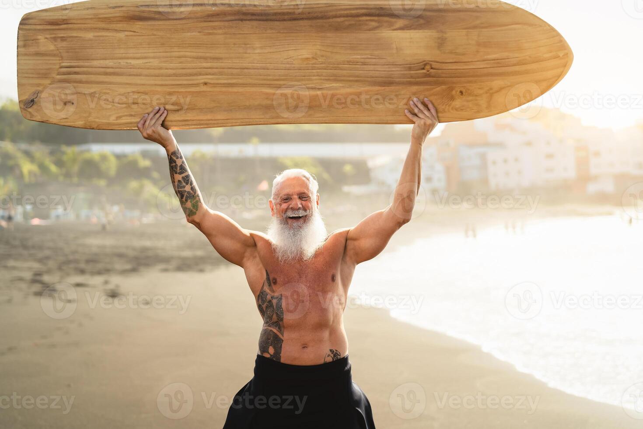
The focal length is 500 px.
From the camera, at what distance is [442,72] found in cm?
227

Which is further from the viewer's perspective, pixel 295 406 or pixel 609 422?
pixel 609 422

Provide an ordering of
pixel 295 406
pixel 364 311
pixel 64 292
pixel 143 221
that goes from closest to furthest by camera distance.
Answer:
pixel 295 406 → pixel 364 311 → pixel 64 292 → pixel 143 221

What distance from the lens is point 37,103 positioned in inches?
89.7

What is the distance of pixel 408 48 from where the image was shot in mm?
2270

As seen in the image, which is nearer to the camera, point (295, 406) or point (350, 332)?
point (295, 406)

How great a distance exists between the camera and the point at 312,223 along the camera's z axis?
95.9 inches

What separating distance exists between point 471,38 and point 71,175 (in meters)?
33.4

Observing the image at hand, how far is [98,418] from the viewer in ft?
14.5

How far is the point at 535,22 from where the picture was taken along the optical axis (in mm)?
2275

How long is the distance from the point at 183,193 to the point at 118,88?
56 cm

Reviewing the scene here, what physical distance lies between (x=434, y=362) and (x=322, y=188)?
28613 mm

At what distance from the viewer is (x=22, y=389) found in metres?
5.06

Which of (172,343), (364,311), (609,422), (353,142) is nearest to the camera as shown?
(609,422)

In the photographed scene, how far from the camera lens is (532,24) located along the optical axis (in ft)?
7.46

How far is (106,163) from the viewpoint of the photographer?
31.8 m

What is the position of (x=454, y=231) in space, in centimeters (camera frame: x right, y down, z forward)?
(727, 92, 2714)

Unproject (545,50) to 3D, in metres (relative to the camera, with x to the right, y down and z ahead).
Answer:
(1.03, -0.75, 2.28)

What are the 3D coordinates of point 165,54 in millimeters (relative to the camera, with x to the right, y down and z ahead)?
(-708, -730, 2258)

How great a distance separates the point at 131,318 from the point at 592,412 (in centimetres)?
675

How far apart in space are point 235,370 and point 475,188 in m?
32.6

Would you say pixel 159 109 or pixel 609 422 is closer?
pixel 159 109

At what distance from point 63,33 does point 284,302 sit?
1610mm
